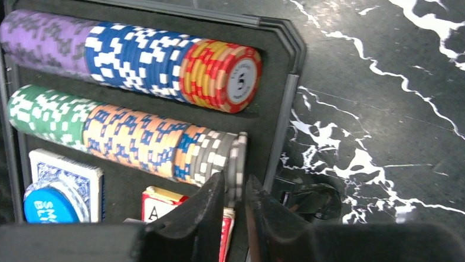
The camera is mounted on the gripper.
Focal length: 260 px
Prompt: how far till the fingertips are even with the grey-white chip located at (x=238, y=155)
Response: 0.008m

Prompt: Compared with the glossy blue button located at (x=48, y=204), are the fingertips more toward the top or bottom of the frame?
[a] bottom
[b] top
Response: b

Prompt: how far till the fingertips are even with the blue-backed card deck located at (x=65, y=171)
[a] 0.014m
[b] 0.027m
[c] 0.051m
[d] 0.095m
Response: b

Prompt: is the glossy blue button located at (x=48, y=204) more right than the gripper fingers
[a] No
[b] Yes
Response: a

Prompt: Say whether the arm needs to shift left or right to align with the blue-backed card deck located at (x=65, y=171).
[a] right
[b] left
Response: b

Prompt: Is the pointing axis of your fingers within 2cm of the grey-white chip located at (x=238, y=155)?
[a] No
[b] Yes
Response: b

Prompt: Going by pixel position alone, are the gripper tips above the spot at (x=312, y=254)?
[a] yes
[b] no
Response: a

